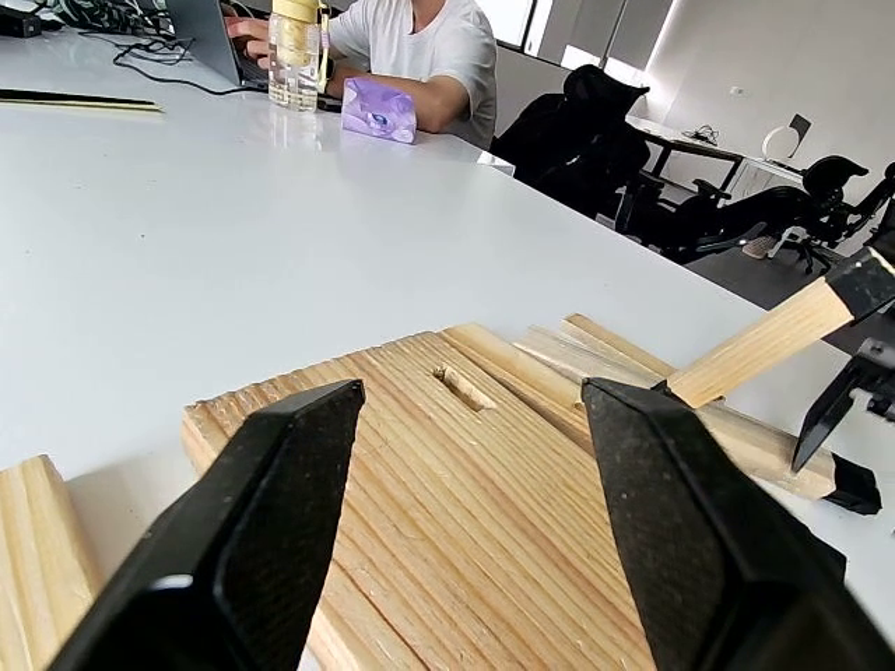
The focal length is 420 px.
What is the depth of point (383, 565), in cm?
13.9
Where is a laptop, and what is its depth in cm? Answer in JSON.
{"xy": [216, 42], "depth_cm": 71.5}
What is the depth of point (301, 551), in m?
0.069
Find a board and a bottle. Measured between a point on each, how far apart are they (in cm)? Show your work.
Board: pixel (477, 558), depth ≈ 15.1 cm
Bottle: pixel (294, 35), depth ≈ 63.6 cm
Gap across the image ≈ 61.6 cm
Depth gap = 63.6 - 15.1 = 48.5 cm
Total distance = √(gap across the image² + depth gap²) = √(61.6² + 48.5²) = 78.4 cm
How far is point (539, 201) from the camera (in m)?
0.651
